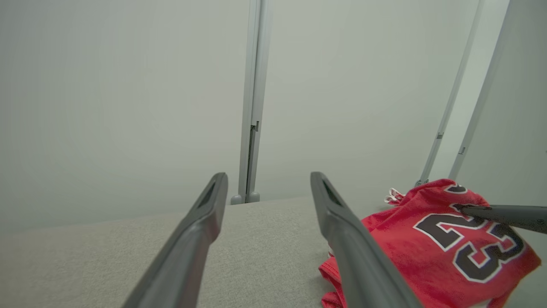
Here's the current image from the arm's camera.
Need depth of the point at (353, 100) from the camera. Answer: Roughly 735 millimetres.
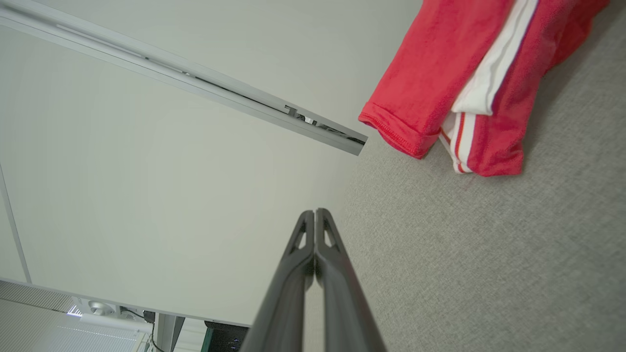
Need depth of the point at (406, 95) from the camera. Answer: Roughly 188 millimetres.
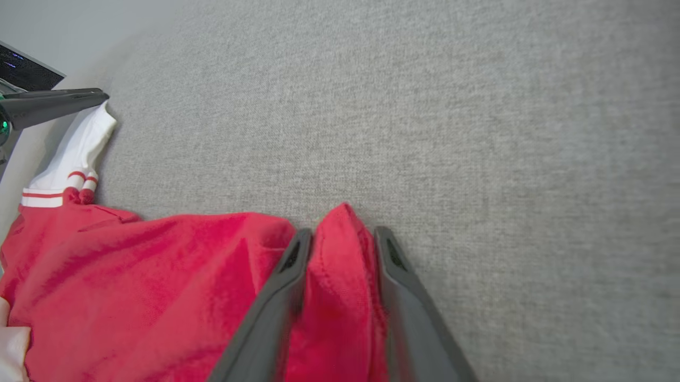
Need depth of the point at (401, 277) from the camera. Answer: Roughly 72 millimetres.
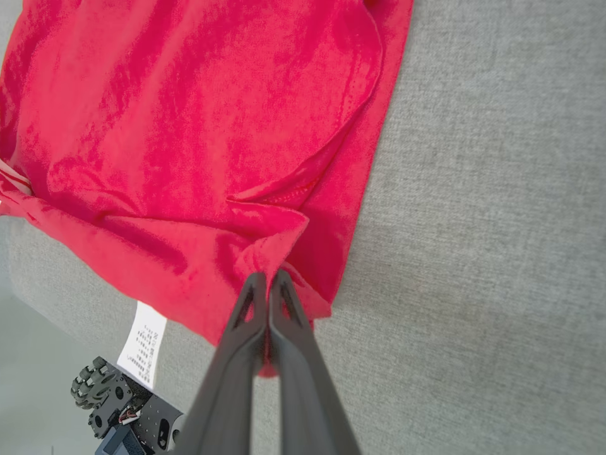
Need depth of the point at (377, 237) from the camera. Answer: Roughly 151 millimetres.
